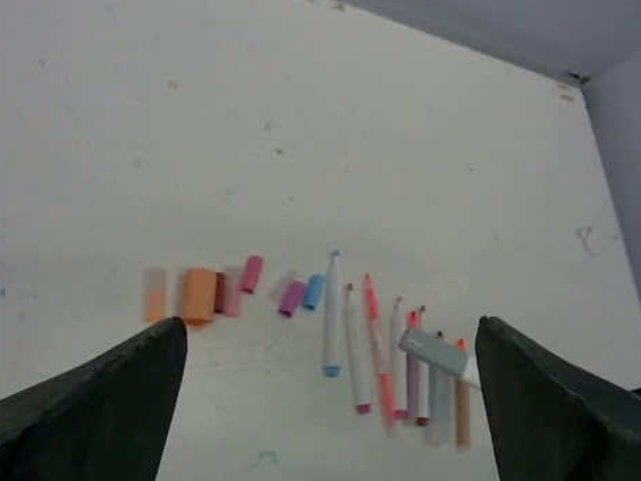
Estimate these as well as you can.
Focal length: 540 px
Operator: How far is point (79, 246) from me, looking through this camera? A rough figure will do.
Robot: Approximately 16 in.
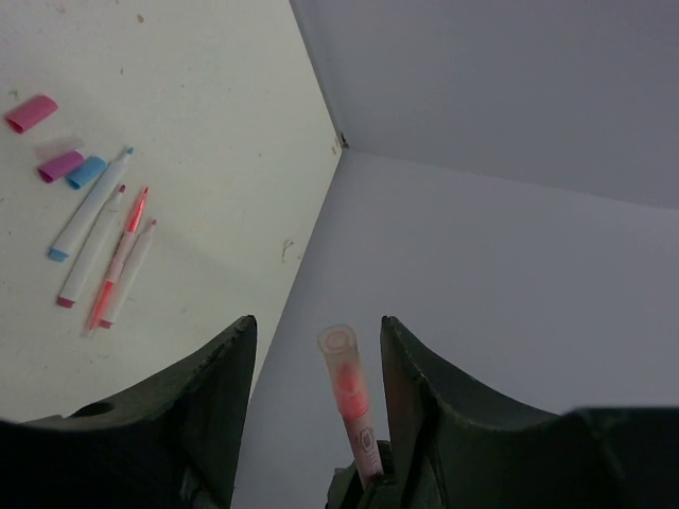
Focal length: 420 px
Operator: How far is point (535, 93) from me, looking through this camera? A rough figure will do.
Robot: Approximately 24 in.
